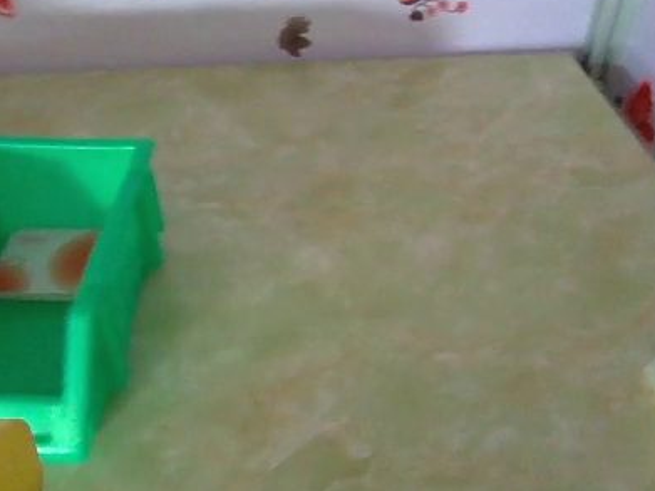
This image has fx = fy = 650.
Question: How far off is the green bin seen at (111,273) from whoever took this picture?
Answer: 32.6 centimeters

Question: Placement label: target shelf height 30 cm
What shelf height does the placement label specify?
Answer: The label specifies a target shelf height of 30 cm.

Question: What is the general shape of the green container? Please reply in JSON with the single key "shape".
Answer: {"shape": "rectangular"}

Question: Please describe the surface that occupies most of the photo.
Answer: It is a flat surface with a mottled, marble-like pattern in green and beige tones.

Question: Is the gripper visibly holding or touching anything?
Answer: No object can be seen held or touched by the gripper.

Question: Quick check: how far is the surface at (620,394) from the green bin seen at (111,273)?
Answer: 27.6 centimeters

